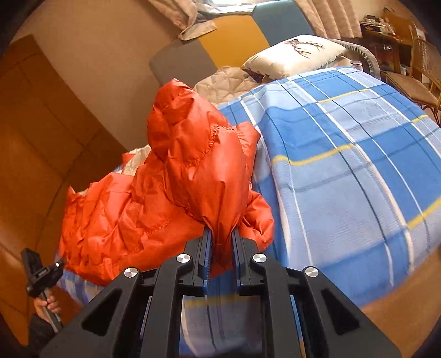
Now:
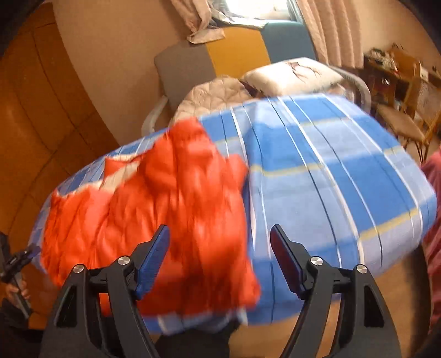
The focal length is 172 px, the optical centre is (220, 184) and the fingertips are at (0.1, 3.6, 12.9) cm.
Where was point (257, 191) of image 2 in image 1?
[285, 185]
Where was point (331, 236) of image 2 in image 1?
[378, 231]
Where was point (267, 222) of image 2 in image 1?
[304, 224]
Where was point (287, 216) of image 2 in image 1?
[326, 212]
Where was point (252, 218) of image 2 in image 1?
[283, 219]
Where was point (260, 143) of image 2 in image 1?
[280, 130]
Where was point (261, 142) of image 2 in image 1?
[280, 128]
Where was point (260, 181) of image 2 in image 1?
[288, 173]
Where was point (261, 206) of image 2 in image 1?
[293, 203]
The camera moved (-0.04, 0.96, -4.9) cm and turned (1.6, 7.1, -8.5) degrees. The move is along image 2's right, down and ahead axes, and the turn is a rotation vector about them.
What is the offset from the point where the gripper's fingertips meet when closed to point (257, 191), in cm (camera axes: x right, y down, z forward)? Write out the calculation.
Same point in image 1: (285, 185)
Lens distortion: small
With the camera's turn undone = (285, 185) rotated by (-1.6, -7.1, 8.5) degrees = (261, 197)
Parallax in y = 197 - 191 = 6 px, too small to triangulate
Estimated depth ≈ 27.2 cm
Right of the camera = (x - centre x) * depth / focal length = (257 - 220) * 27.2 / 172 = 5.9 cm
Down from the camera = (y - centre y) * depth / focal length = (191 - 184) * 27.2 / 172 = 1.1 cm
From the fingertips = (right, down, depth) - fingertips = (5.9, 1.1, 27.2) - (0.1, 3.6, 12.9) = (5.8, -2.5, 14.3) cm
Between the fingers? no
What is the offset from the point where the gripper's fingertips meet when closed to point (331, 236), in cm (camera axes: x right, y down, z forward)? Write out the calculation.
Same point in image 1: (378, 231)
Lens distortion: too large to triangulate
Estimated depth ≈ 19.7 cm
Right of the camera ≈ 15.7 cm
Down from the camera ≈ 7.3 cm
From the fingertips = (right, down, depth) - fingertips = (15.7, 7.3, 19.7) - (0.1, 3.6, 12.9) = (15.6, 3.7, 6.8) cm
Between the fingers? no
